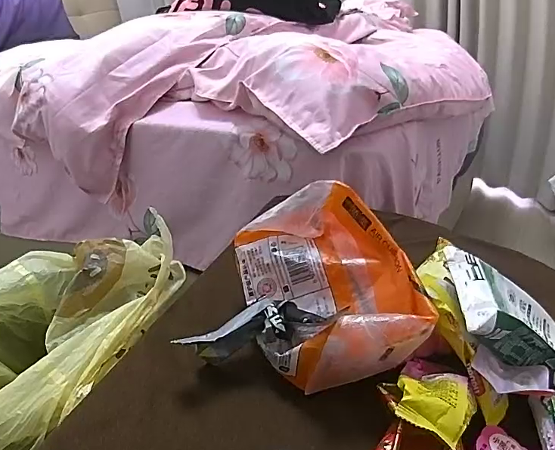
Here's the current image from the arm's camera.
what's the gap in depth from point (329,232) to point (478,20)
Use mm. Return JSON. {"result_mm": 1540}
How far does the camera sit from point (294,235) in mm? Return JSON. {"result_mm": 366}
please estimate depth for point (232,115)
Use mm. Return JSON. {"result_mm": 691}
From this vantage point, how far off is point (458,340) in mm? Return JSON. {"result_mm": 308}
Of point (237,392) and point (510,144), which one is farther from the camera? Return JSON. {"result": "point (510,144)"}
